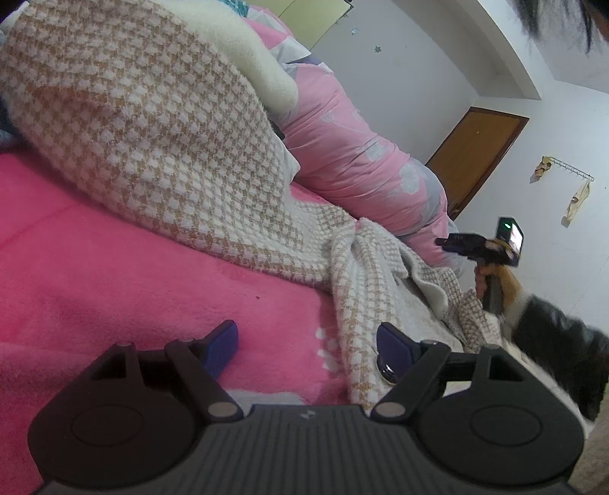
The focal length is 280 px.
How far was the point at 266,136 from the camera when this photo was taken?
10.17 inches

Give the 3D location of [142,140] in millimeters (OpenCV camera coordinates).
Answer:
(-105, -74, 146)

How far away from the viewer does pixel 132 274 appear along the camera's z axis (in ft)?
0.404

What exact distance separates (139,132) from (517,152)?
2.612 metres

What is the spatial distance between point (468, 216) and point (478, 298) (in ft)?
6.227

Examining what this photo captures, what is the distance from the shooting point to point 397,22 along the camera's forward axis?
1971mm

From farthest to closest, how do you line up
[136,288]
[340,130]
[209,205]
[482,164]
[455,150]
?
1. [455,150]
2. [482,164]
3. [340,130]
4. [209,205]
5. [136,288]

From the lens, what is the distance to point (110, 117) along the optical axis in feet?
0.406

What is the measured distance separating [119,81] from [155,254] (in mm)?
113

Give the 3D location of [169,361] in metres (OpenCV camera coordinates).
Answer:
(-0.046, 0.035, 0.082)

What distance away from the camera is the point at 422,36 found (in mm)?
2047

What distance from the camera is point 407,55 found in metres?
2.176

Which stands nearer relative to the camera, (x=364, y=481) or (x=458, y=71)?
(x=364, y=481)

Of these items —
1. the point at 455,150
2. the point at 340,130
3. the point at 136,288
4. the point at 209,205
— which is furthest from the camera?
the point at 455,150

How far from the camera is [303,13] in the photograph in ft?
5.348

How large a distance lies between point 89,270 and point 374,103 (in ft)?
9.555

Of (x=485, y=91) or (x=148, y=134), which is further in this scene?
(x=485, y=91)

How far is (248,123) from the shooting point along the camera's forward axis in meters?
0.229

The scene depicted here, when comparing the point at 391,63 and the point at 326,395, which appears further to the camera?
the point at 391,63

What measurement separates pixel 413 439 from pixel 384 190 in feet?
2.287

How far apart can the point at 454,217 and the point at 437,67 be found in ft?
5.340

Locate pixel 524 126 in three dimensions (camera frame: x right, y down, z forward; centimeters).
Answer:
(192.6, -116.5, 177.6)

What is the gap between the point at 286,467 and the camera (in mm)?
42
